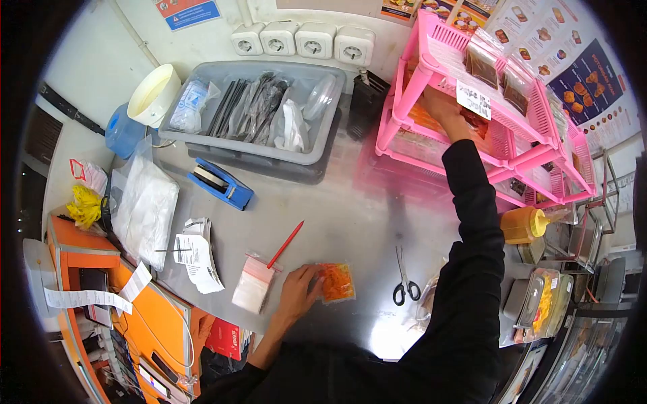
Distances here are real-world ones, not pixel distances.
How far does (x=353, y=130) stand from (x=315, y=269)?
1.392 ft

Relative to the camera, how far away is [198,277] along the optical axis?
41.3 centimetres

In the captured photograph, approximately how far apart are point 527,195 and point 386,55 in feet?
2.16

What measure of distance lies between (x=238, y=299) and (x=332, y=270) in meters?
0.24

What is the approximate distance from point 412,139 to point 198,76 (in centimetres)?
69.6

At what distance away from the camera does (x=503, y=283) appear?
1.526 feet

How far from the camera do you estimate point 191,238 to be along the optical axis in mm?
414

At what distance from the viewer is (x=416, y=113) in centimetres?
39.2

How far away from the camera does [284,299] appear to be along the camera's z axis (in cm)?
36.9

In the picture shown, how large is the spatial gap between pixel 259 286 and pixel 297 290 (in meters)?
0.12

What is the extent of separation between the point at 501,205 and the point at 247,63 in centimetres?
94.0

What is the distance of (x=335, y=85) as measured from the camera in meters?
0.42

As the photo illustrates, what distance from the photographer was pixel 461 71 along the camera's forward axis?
0.26m

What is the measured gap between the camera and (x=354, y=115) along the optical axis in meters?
0.55

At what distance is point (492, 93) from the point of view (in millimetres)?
255

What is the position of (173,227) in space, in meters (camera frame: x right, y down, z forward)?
(-0.457, 0.068, 0.446)

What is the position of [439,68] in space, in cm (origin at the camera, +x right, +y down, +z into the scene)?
(12.6, -16.5, 18.9)

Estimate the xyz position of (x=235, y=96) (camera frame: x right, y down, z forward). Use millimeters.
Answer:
(-290, -307, 486)
